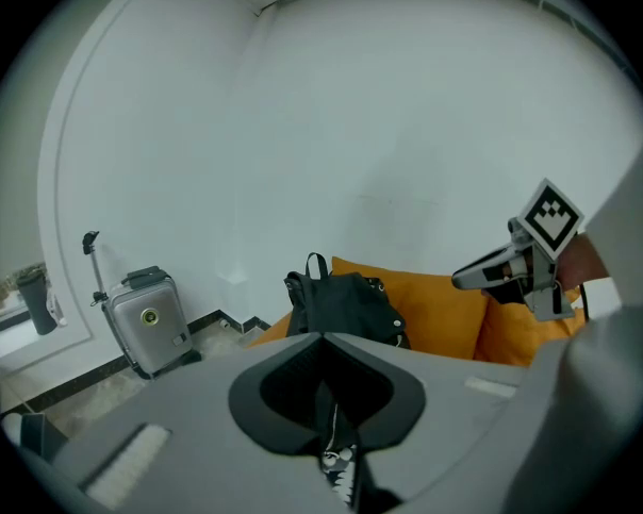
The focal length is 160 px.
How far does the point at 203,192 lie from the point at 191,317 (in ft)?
2.82

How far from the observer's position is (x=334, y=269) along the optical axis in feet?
1.89

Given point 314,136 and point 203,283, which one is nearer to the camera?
point 314,136

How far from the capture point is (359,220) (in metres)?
0.65

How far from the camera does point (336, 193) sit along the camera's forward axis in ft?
2.17

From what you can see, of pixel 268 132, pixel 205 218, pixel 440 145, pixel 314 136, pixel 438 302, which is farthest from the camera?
pixel 205 218

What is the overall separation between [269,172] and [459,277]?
2.949ft

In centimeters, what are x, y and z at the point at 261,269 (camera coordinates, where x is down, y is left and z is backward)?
(8.0, 37.7, -97.4)

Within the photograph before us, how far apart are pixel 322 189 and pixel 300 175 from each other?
0.14 m

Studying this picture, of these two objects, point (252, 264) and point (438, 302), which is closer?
point (438, 302)

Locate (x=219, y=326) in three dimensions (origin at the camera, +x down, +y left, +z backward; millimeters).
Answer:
(555, 820, -1117)

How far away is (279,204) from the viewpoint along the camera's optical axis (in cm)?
80.1

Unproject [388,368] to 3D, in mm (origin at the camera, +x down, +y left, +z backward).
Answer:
(51, -30, -61)

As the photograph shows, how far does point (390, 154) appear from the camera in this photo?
0.54 m

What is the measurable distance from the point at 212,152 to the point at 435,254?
4.433ft

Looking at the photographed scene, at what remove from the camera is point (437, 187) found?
0.49 metres

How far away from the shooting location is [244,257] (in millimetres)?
1017

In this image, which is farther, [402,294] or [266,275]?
[266,275]

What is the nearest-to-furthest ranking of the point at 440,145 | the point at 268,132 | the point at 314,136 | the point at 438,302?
the point at 438,302
the point at 440,145
the point at 314,136
the point at 268,132

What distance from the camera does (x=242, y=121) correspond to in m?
0.78

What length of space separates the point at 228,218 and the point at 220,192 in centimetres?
19.3

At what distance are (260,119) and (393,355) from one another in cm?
114.2

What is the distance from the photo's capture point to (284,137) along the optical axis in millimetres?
700
